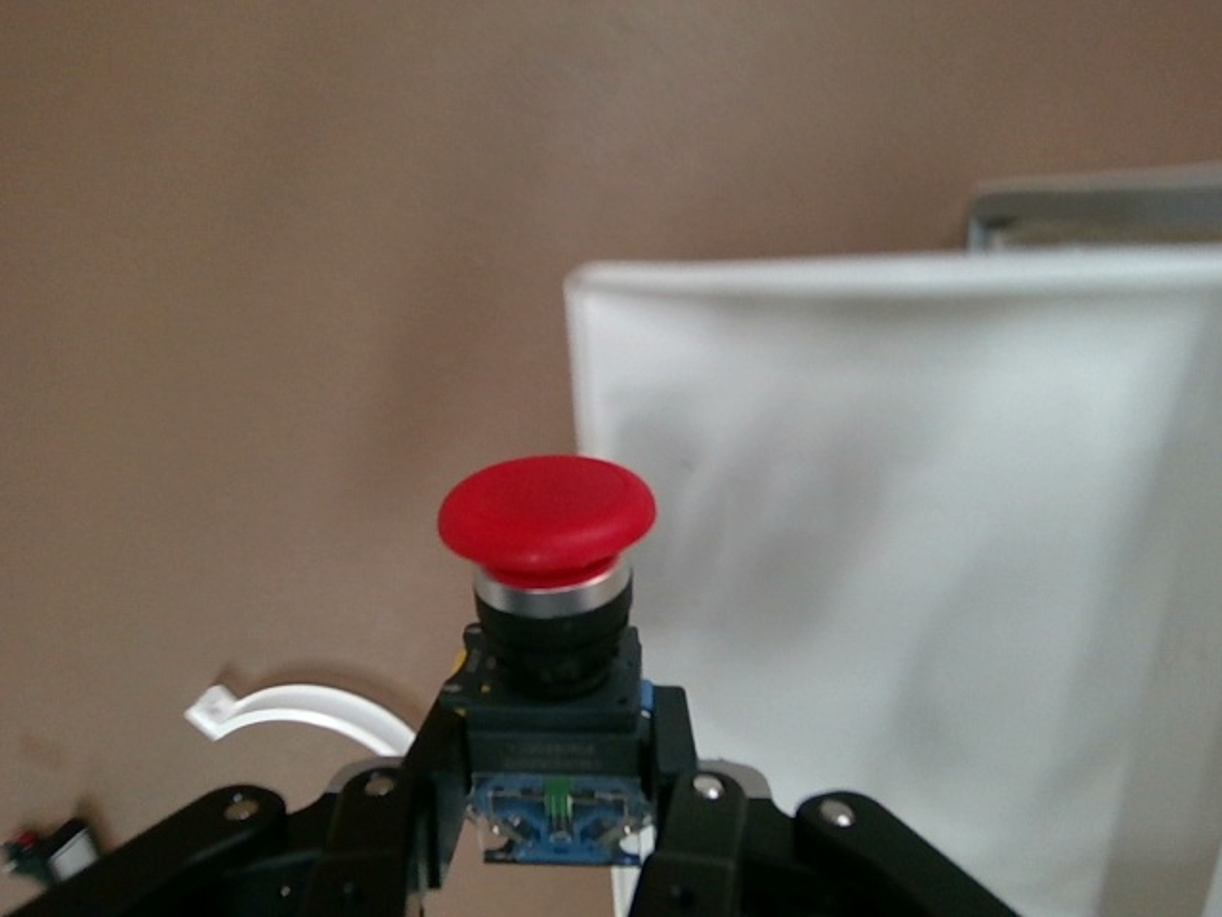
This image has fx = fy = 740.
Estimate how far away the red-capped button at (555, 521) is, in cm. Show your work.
True size ~ 3.9 cm
Endpoints: (440, 521), (653, 521)
Size in pixels = 653 - 440 = 213 px
Distance = focal length * true size / size in pixels = 740 * 3.9 / 213 = 13.5 cm
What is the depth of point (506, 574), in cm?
13.0
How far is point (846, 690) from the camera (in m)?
0.32
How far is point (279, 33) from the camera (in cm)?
32.8
